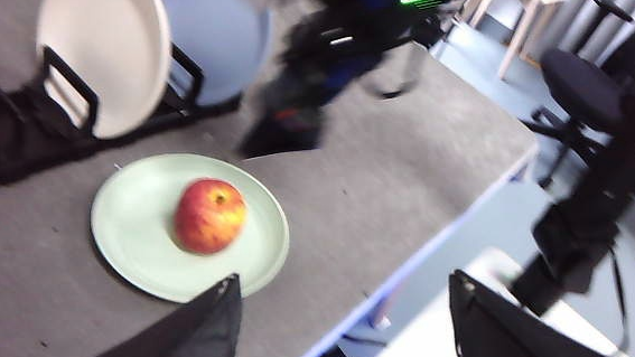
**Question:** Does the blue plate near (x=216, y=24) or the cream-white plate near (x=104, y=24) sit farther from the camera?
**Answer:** That would be the blue plate.

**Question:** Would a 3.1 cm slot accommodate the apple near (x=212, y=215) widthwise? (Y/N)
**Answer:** N.

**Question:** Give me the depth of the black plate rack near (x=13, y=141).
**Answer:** Maybe 54.2 cm.

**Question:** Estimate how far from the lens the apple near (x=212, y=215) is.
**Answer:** Looks like 51.7 cm.

